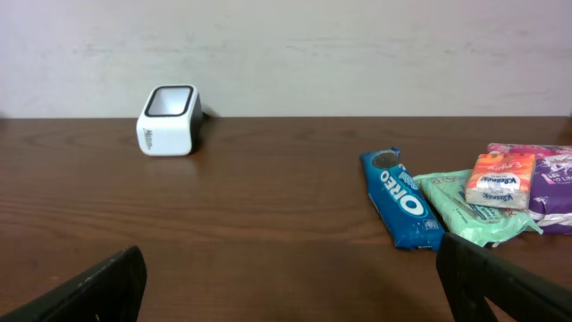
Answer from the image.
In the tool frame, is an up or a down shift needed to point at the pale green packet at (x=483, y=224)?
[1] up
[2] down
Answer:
[2] down
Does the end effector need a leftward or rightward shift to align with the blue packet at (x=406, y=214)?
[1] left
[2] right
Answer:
[2] right
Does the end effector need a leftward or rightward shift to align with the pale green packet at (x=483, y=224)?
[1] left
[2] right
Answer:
[2] right
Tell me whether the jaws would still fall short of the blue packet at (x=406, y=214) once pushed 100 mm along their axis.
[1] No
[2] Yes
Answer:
[2] Yes
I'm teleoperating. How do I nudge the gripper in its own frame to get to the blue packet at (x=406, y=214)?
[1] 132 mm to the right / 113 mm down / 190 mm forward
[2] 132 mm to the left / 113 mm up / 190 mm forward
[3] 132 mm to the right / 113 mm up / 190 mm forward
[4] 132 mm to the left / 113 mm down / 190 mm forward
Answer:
[1] 132 mm to the right / 113 mm down / 190 mm forward
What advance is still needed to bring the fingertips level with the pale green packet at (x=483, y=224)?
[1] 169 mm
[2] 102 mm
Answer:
[1] 169 mm
